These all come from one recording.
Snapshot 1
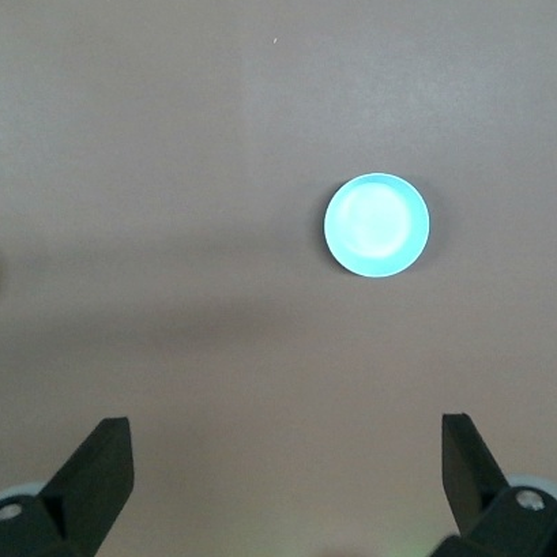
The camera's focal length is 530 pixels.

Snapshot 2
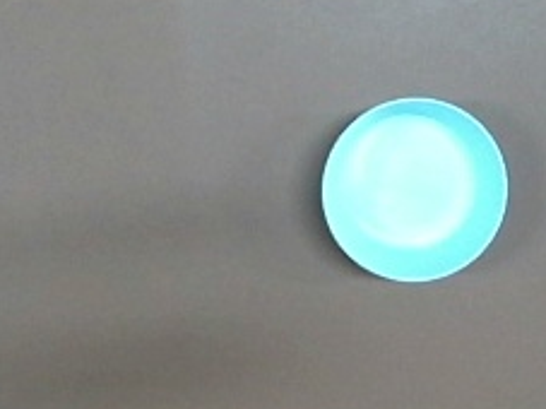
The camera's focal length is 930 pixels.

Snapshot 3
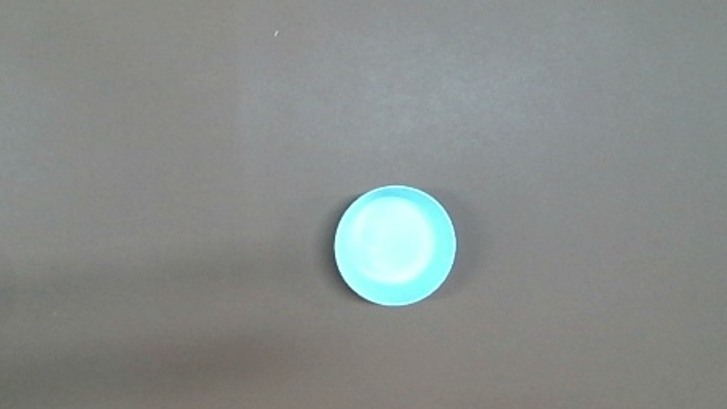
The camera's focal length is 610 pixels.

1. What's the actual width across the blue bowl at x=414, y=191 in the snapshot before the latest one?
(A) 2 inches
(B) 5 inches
(B) 5 inches
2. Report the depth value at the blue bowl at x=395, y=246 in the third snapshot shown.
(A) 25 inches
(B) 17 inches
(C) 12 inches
(A) 25 inches
